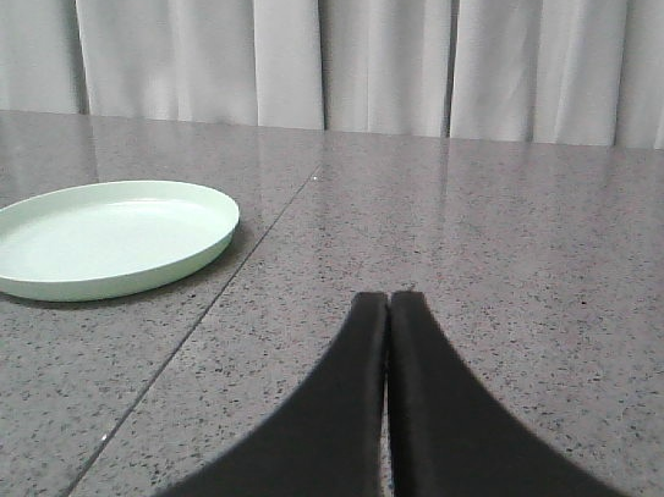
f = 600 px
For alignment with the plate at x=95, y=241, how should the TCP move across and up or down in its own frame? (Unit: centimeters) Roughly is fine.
left 21 and down 13
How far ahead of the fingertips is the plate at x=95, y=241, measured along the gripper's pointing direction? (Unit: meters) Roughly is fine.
0.30
